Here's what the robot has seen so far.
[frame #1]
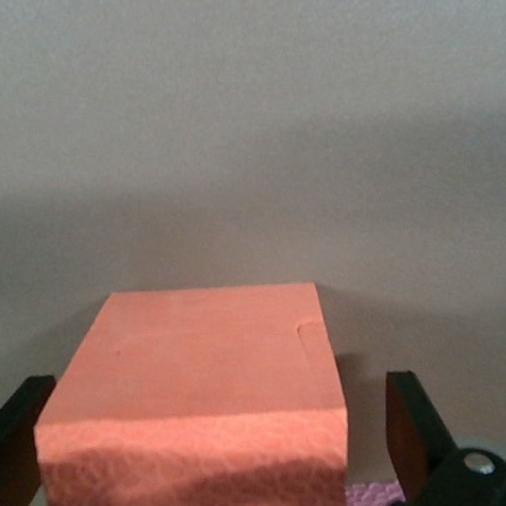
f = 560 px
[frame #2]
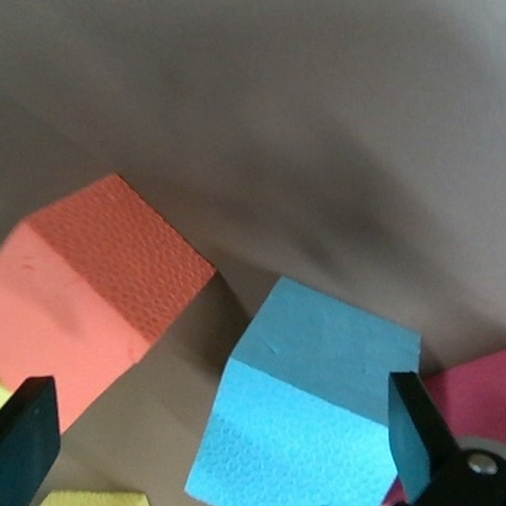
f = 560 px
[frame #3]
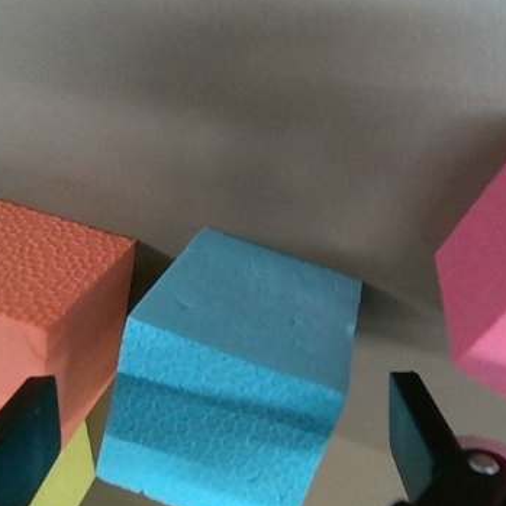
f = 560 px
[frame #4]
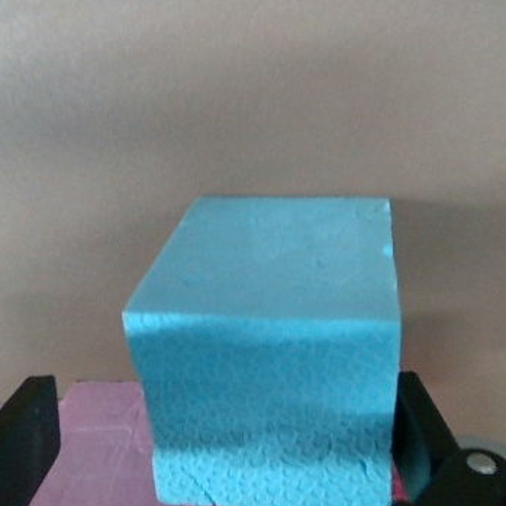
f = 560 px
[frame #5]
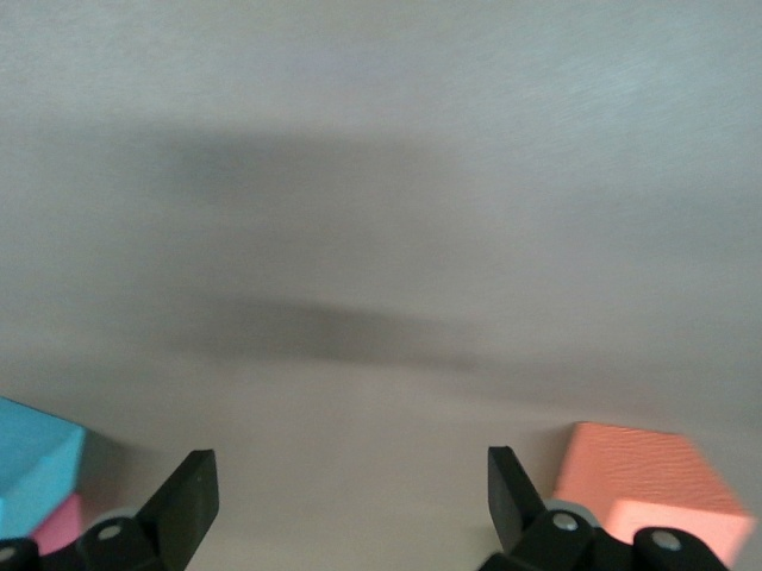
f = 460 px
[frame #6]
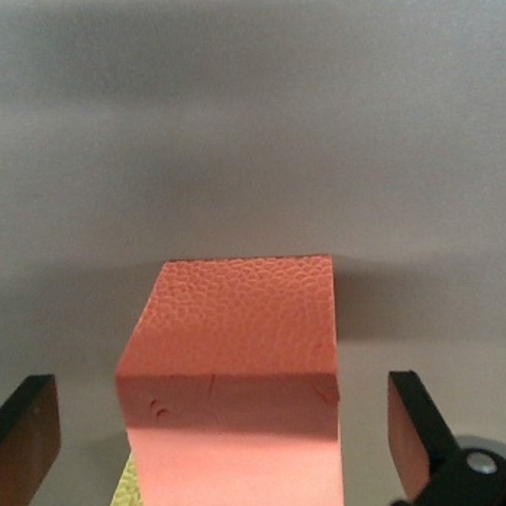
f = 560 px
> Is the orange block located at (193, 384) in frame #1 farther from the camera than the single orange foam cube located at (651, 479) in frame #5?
No.
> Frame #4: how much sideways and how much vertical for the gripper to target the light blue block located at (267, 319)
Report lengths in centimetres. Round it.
1 cm right; 4 cm up.
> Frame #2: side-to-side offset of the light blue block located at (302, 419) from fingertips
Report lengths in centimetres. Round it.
2 cm right.
